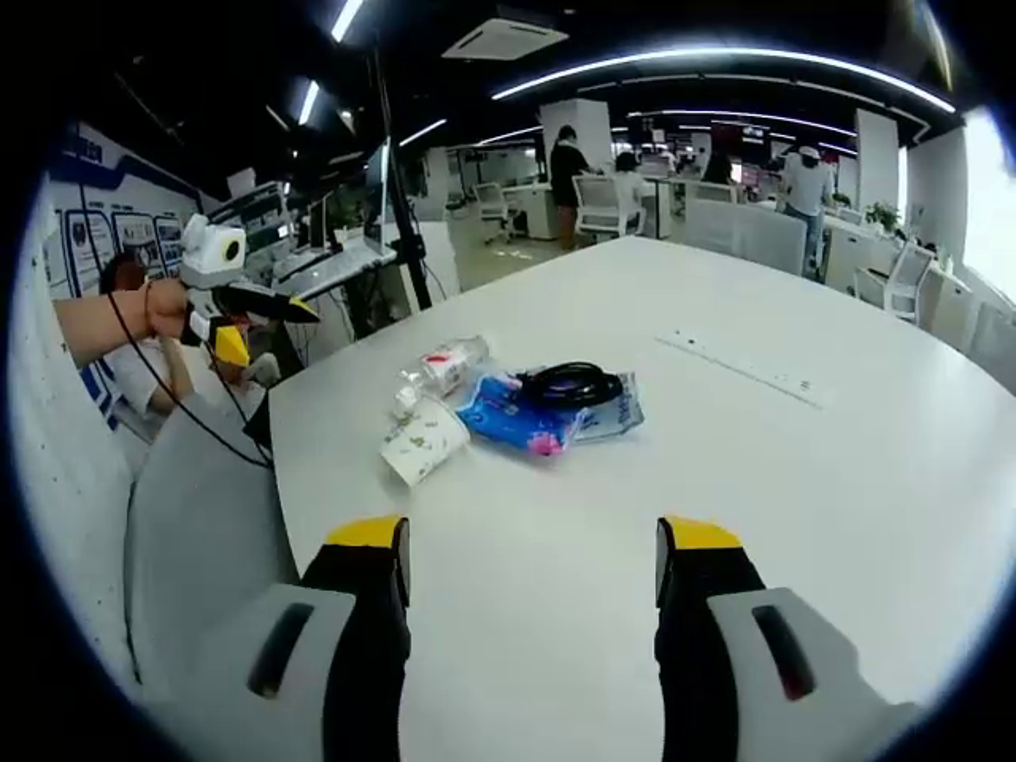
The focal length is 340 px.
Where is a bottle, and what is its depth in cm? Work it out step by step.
Position in the image: (435, 373)
Edges: (427, 355), (450, 393)
Size in the image = √((450 - 427)² + (393 - 355)²) = 44 px
Real size ≈ 5.8 cm
Depth = focal length × real size / size in the image = 340 × 5.8 / 44 = 44.8 cm
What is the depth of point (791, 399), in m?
0.341
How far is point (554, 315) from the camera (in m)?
0.616
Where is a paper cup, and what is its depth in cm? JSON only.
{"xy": [424, 440], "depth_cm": 30.9}
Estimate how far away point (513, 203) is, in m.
4.424
